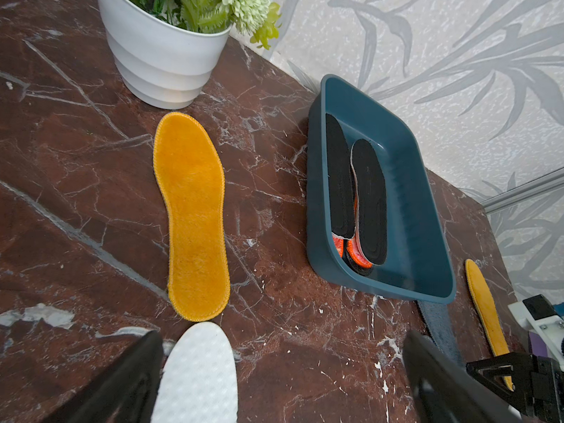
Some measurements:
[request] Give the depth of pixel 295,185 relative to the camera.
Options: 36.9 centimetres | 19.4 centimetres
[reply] 36.9 centimetres
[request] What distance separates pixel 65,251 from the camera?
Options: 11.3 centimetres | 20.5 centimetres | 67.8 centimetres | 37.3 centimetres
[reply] 20.5 centimetres
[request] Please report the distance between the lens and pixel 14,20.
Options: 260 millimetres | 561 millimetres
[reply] 260 millimetres
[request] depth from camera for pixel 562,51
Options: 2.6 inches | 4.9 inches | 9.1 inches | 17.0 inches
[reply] 17.0 inches
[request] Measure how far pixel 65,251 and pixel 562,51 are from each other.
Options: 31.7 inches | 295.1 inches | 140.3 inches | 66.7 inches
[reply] 31.7 inches
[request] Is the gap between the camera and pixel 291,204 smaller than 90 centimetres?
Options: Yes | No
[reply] Yes
